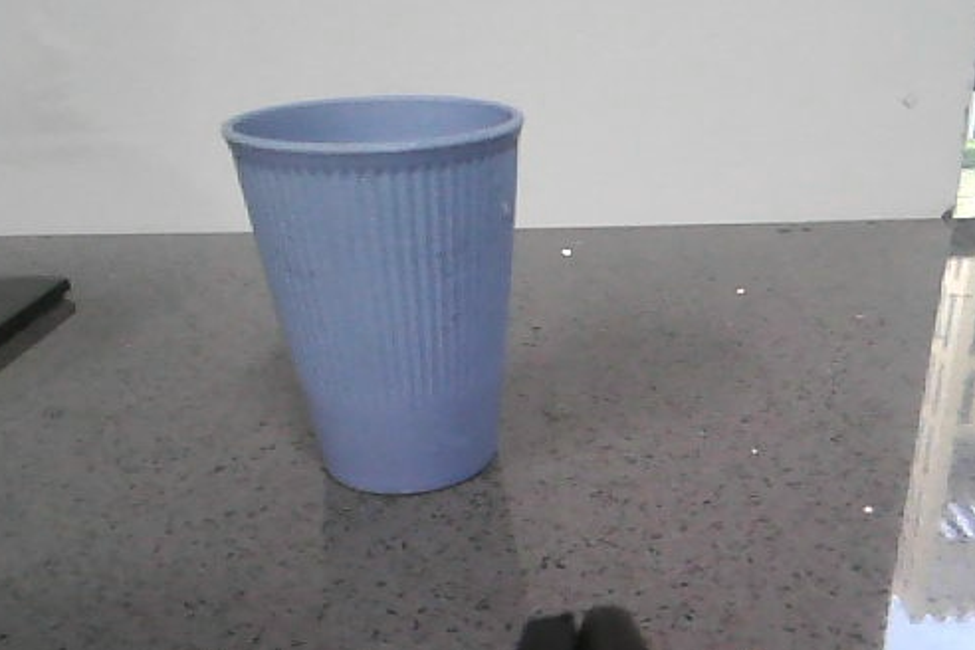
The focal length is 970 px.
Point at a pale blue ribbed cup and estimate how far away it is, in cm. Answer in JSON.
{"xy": [381, 199], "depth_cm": 24.4}
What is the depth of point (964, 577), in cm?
25.9
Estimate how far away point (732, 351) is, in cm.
40.2
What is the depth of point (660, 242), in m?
0.533
